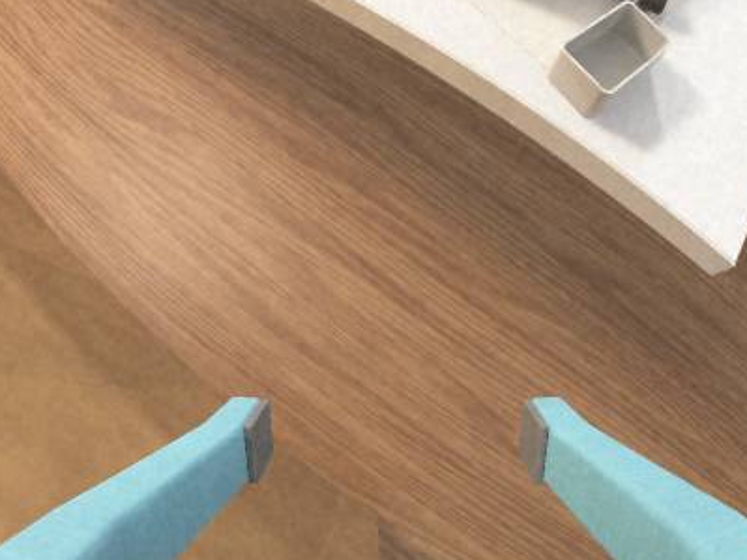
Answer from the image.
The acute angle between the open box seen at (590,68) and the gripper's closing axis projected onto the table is 38 deg.
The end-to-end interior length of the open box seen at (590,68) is 6.5 centimetres.
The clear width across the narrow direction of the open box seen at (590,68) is 3.4 centimetres.
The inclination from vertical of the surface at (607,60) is 90 deg.
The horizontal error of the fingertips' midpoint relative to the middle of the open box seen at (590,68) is 22.0 centimetres.
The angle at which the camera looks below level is 79 deg.
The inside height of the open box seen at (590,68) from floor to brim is 2.7 centimetres.
